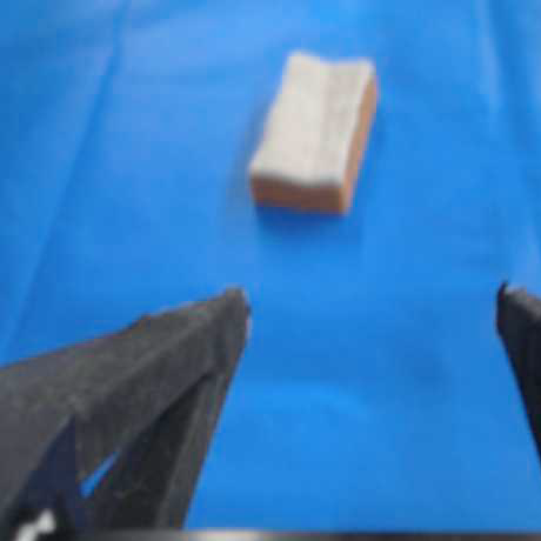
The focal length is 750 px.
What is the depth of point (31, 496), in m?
0.090
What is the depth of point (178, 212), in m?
0.432
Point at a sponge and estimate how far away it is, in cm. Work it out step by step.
Pixel: (314, 114)
Opposite edges: (264, 120), (367, 146)
Size in pixels = sqrt((367 - 264)^2 + (146 - 120)^2) = 106 px
Real size: about 6.5 cm
Distance from the camera = focal length * real size / size in pixels = 750 * 6.5 / 106 = 46.0 cm
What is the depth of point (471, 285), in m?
0.402
